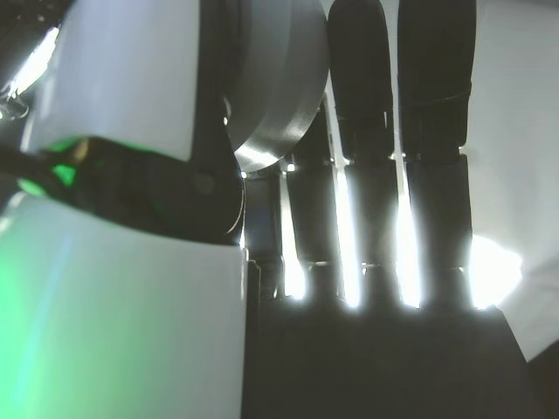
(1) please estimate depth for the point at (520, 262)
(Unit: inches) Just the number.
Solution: 10.5
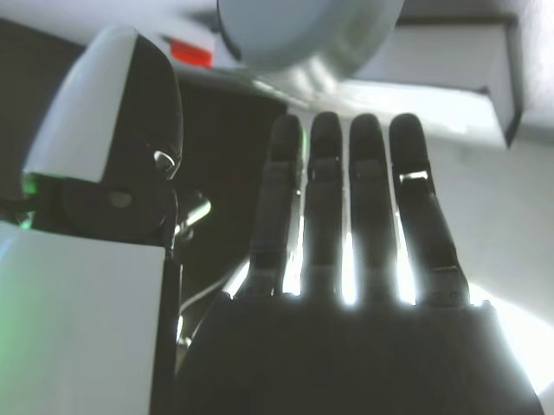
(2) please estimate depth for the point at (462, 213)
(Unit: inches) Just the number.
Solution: 14.6
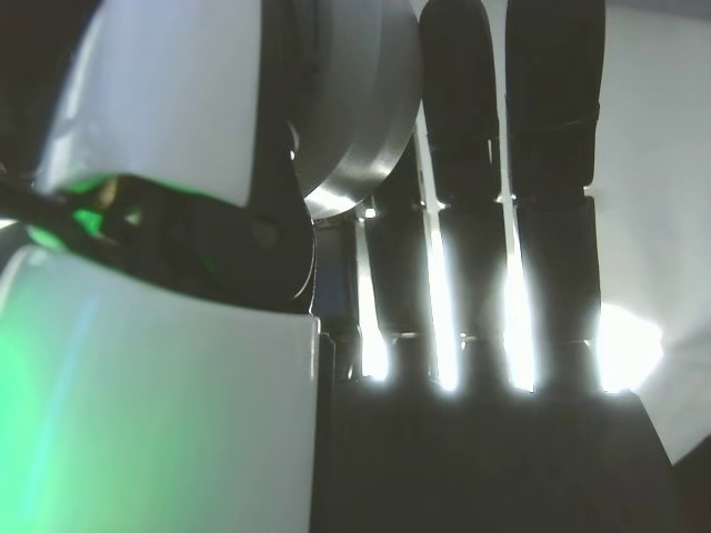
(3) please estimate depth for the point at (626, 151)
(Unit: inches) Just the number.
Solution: 10.3
